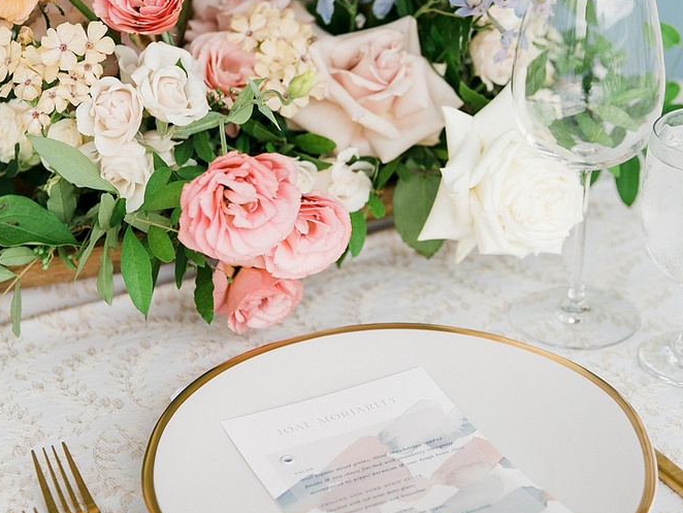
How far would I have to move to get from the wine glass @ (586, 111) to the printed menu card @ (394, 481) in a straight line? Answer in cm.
24.6
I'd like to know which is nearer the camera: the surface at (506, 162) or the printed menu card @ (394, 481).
printed menu card @ (394, 481)
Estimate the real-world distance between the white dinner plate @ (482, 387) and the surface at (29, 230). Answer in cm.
28.3
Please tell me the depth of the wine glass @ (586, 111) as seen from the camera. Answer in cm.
103.4
